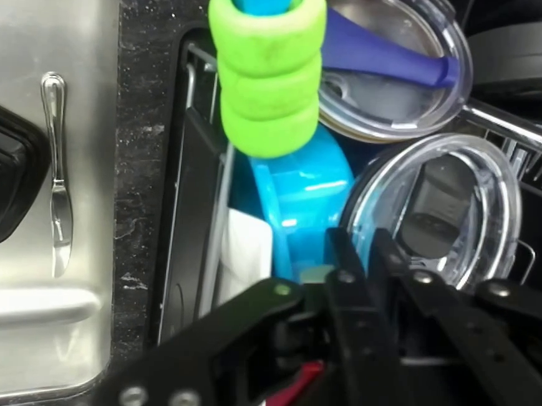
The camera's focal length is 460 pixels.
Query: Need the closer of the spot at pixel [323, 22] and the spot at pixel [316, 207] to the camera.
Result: Going with the spot at pixel [323, 22].
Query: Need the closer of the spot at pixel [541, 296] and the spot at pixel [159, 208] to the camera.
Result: Going with the spot at pixel [541, 296].
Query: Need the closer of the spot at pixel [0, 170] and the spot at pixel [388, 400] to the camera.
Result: Going with the spot at pixel [388, 400].
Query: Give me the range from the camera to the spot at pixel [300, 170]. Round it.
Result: Looks like 18 centimetres.
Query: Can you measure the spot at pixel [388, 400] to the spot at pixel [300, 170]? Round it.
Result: 12 centimetres or so.
